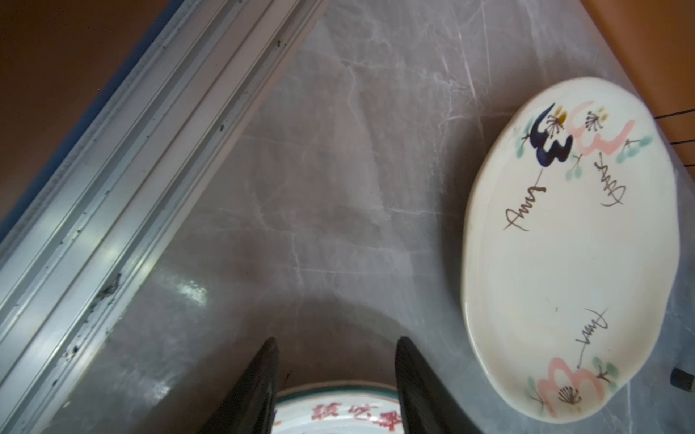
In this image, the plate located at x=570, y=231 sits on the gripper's right.
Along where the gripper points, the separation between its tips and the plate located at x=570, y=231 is 3.3 in.
